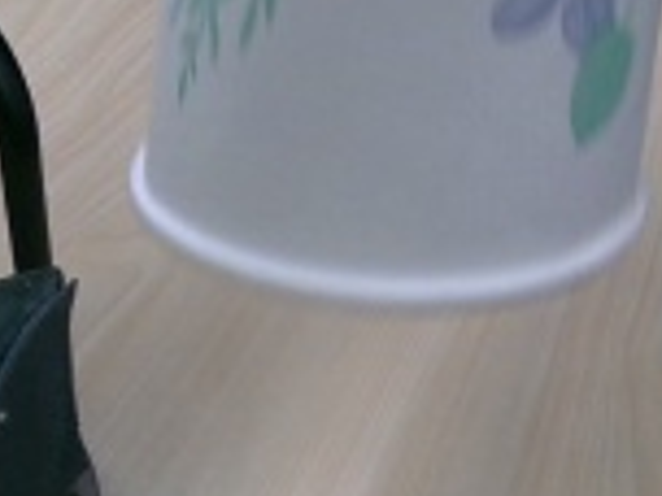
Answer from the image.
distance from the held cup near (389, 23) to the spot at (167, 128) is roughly 3 cm
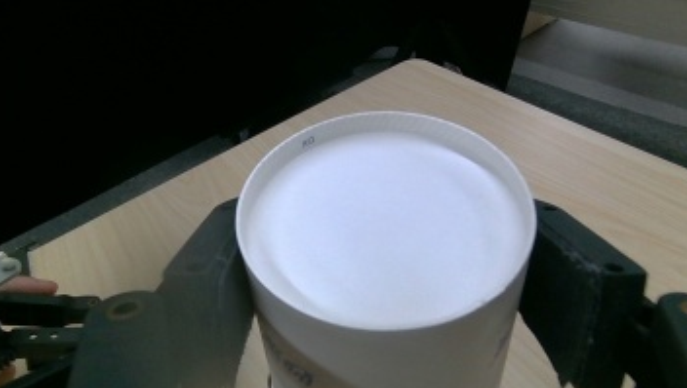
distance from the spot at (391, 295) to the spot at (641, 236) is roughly 35 cm
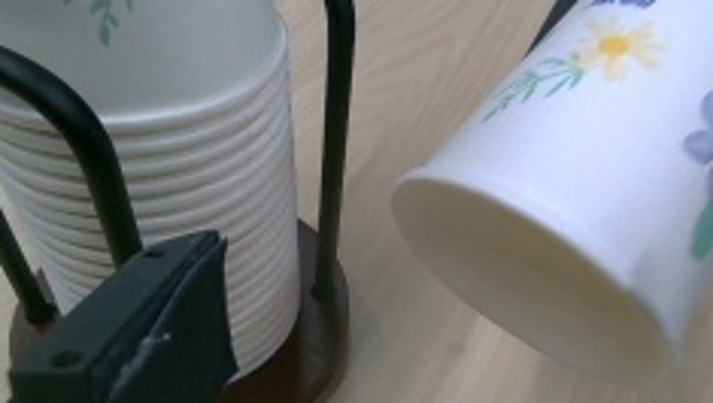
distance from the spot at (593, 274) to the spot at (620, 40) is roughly 5 cm
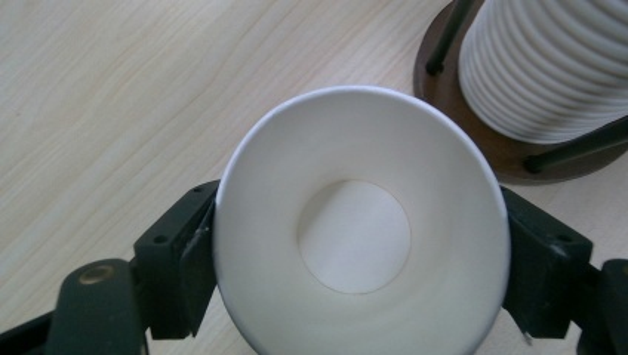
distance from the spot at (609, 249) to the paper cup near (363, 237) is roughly 12 cm
